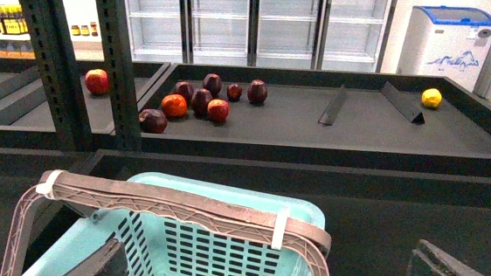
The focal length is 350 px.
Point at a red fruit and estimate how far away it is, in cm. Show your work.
Pixel: (217, 110)
Opposite edges: (218, 100), (218, 121)
Size in pixels = 121 - 100 = 21 px
True size ~ 7.4 cm
Depth = focal length * true size / size in pixels = 350 * 7.4 / 21 = 123.3 cm
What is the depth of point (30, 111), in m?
1.376
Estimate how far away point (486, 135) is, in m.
1.151
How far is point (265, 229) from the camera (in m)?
0.268
